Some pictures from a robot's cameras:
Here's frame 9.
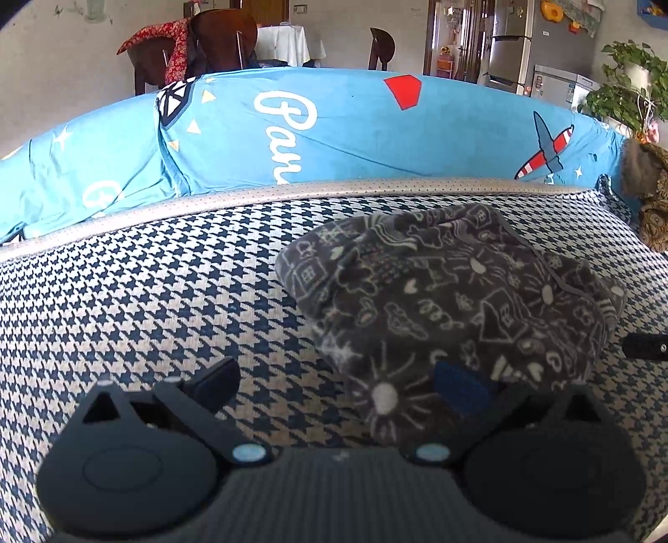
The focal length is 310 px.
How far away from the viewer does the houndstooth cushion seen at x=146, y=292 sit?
27.2 centimetres.
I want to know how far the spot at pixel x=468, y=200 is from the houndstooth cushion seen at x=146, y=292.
43.3 centimetres.
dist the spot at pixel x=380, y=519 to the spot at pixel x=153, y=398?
7.5 centimetres.
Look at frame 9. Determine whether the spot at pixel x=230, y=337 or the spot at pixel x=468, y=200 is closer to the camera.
The spot at pixel x=230, y=337.
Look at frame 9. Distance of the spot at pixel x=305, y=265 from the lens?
22.4 centimetres.
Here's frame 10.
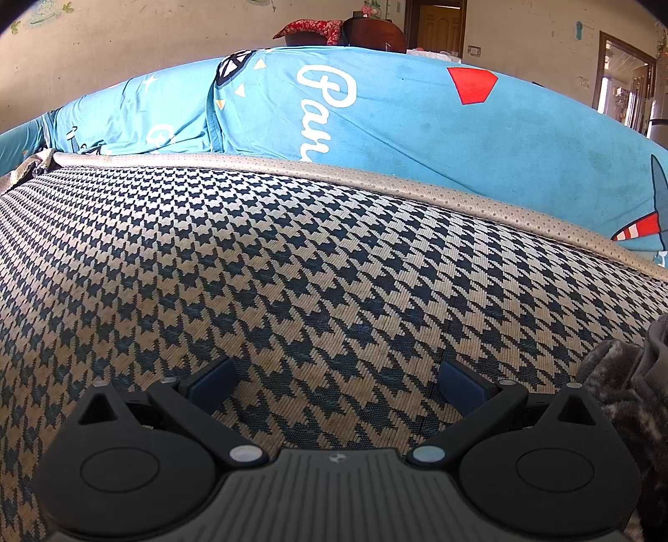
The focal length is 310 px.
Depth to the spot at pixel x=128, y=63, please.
86.4 centimetres.
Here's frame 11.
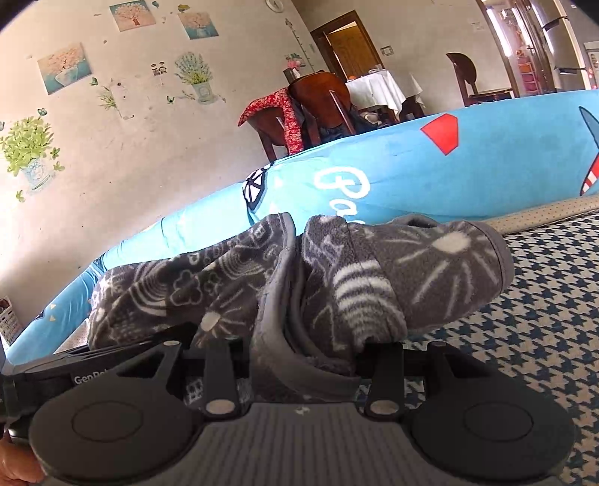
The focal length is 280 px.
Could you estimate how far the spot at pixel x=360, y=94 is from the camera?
157.3 centimetres.
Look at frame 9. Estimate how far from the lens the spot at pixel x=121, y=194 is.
35.5 centimetres.
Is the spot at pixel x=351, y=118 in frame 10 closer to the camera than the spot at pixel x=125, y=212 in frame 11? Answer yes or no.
Yes.
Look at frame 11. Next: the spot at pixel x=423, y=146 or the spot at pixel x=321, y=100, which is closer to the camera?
The spot at pixel x=423, y=146.
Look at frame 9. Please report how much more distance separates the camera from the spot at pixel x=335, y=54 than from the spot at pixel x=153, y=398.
290.0 centimetres.
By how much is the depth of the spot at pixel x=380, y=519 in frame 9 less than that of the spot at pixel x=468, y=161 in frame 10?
24.0 centimetres.
